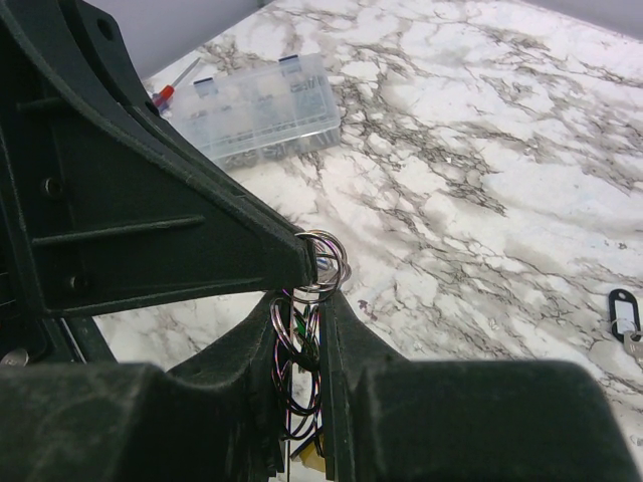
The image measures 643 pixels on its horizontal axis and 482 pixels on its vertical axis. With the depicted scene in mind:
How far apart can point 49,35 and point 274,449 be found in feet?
0.41

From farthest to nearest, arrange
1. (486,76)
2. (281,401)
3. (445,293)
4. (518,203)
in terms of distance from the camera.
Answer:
1. (486,76)
2. (518,203)
3. (445,293)
4. (281,401)

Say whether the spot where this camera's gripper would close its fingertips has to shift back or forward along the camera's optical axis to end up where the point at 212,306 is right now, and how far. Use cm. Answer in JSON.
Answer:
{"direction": "forward", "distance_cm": 24.4}

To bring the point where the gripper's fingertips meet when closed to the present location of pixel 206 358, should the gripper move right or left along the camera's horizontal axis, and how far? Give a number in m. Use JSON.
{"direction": "left", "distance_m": 0.018}

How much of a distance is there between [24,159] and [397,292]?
30.9 cm

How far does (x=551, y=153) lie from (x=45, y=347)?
567 mm

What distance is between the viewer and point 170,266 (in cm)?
12.3

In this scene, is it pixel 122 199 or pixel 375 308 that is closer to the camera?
pixel 122 199

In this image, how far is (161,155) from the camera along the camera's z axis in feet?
0.38

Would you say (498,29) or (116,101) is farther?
(498,29)

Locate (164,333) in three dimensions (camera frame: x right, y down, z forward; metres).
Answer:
(-0.158, 0.088, 0.385)

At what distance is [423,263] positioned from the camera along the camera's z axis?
381mm

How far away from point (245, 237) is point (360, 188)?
13.13 inches

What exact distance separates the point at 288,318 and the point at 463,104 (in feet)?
1.48

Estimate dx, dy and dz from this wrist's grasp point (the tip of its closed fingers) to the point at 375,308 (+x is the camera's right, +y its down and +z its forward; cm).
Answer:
(5.3, 4.0, 21.6)

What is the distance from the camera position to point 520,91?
480mm

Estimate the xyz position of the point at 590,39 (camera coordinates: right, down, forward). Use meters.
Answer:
(0.348, -0.268, 0.510)

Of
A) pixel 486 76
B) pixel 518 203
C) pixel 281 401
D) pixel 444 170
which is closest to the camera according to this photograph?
pixel 281 401

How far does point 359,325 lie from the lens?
10.0cm

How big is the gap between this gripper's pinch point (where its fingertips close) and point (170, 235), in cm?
5.5

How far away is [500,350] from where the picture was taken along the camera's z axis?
1.077ft

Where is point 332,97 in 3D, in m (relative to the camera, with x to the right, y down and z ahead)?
(0.009, -0.171, 0.460)

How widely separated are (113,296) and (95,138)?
0.161ft

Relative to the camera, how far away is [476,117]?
0.47 meters

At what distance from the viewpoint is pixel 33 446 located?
2.9 centimetres

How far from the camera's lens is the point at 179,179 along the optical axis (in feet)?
0.38

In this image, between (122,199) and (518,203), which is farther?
(518,203)
